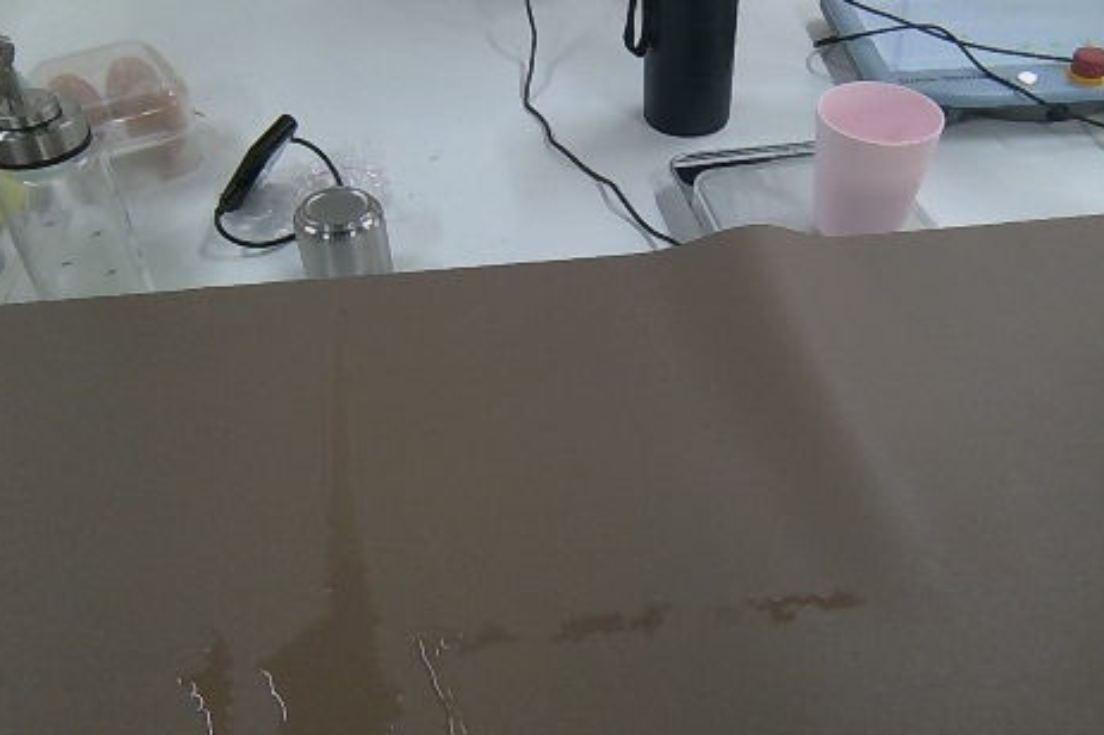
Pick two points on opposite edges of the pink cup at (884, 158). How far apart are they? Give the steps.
Real size ~ 6.7 cm
Edges: (816, 158), (931, 158)
Size in the image = 931 - 816 = 115 px
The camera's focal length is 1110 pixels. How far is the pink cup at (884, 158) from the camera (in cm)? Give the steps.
Depth = focal length * real size / size in the image = 1110 * 6.7 / 115 = 64.7 cm
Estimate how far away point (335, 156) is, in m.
0.854
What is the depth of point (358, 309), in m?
0.549
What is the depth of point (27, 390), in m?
0.504
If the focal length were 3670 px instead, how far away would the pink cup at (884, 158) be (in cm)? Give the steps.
Depth = focal length * real size / size in the image = 3670 * 6.7 / 115 = 213.8 cm
